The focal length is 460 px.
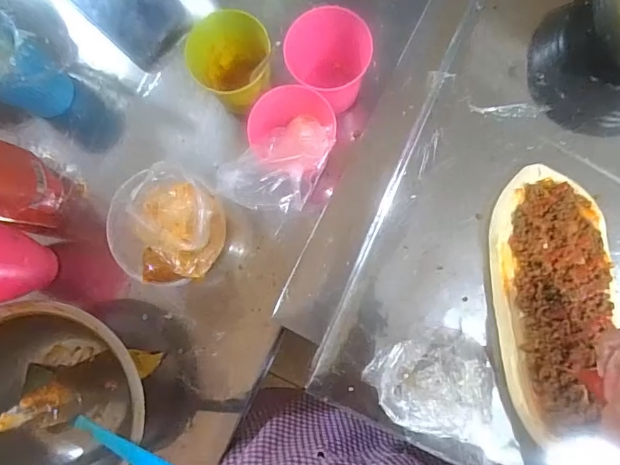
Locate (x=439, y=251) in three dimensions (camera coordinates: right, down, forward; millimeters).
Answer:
(110, 16, 393)

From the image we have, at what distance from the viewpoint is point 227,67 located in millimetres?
496

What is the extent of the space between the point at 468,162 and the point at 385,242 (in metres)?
0.098

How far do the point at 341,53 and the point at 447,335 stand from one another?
29.9 centimetres

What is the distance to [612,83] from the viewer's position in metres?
0.403

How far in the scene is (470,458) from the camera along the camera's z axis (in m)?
0.372

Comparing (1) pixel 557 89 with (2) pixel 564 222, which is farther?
(1) pixel 557 89

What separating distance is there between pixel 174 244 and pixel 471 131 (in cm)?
27.8

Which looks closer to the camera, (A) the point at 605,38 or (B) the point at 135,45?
(A) the point at 605,38

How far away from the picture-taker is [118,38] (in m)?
0.511

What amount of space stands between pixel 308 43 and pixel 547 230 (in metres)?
0.284

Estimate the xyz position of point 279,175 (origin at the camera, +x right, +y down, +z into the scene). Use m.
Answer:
(-0.026, -0.048, 0.392)

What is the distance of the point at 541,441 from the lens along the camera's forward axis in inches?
14.11

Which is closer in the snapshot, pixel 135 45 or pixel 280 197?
pixel 280 197

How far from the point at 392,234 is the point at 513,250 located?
9.7 cm

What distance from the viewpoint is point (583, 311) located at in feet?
1.199

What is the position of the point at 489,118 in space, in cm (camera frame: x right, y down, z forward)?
(15.4, -9.8, 40.2)

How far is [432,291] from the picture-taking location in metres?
0.390

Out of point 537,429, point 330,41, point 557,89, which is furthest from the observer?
point 330,41

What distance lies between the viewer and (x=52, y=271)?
479mm

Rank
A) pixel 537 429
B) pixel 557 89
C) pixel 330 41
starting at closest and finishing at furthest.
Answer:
pixel 537 429
pixel 557 89
pixel 330 41

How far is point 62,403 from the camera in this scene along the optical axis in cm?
42.4

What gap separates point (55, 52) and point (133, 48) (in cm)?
8.6
